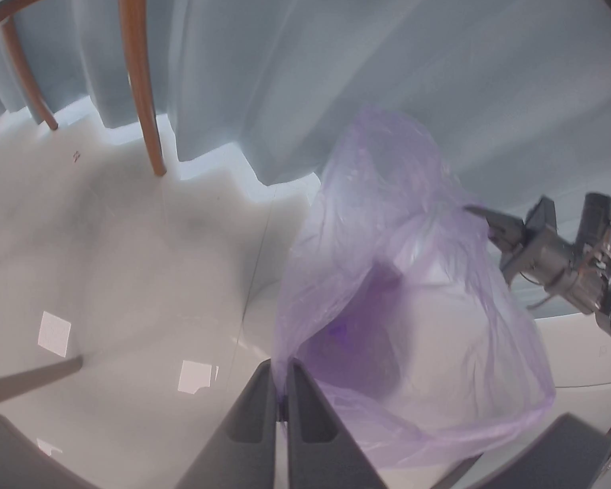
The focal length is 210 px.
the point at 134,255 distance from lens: 30.9 centimetres
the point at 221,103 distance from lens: 28.9 centimetres
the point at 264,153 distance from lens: 37.5 centimetres
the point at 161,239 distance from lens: 34.2 centimetres
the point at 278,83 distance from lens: 27.2 centimetres
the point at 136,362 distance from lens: 26.5 centimetres
